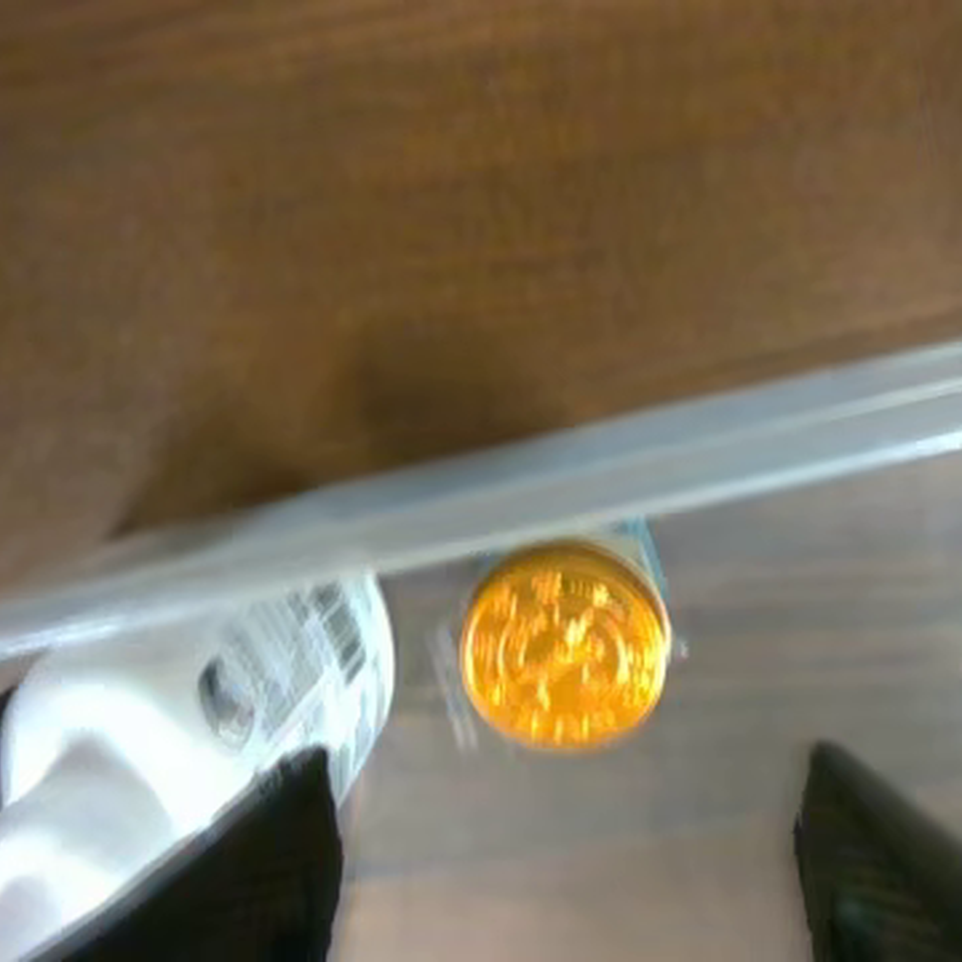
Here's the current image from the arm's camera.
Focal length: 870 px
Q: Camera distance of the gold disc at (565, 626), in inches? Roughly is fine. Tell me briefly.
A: The z-distance from the camera to the gold disc at (565, 626) is 6 inches.
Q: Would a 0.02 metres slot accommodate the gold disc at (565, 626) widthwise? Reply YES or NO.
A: NO
